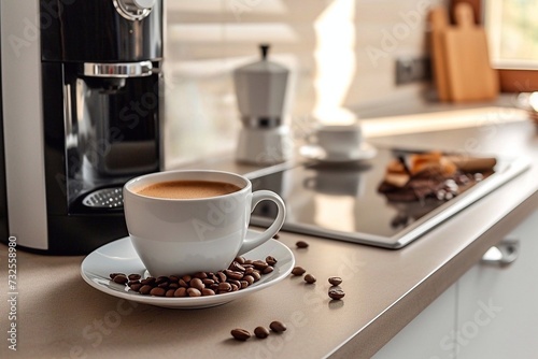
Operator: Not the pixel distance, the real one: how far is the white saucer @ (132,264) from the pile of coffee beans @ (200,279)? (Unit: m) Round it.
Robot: 0.1m
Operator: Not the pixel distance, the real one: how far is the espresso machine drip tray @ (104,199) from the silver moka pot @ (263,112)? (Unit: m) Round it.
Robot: 0.4m
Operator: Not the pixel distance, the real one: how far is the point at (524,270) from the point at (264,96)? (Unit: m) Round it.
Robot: 0.4m
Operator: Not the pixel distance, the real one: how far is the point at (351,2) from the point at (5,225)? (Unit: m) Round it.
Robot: 1.0m
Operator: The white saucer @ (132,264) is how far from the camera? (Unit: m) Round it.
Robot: 1.0m
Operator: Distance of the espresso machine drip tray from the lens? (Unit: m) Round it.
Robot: 1.1m
